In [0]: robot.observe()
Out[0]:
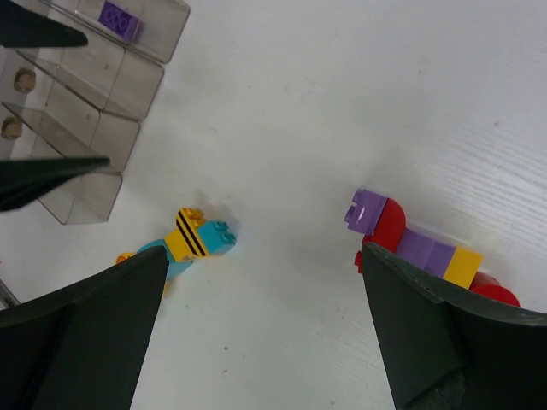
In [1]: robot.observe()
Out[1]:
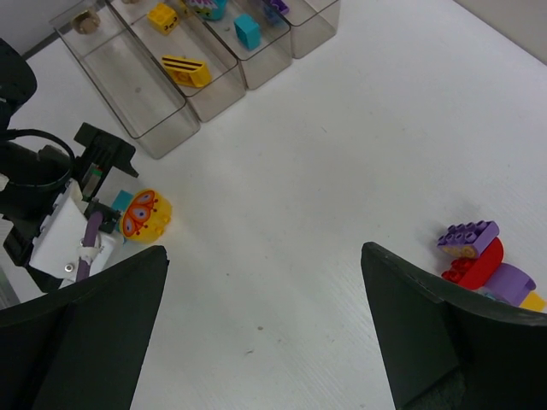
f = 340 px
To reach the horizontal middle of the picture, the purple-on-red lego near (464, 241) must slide left.
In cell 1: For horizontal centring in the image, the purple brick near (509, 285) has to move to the left.
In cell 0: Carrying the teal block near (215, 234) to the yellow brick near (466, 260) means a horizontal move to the right in the frame.
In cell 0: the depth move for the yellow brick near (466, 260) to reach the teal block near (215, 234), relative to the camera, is farther
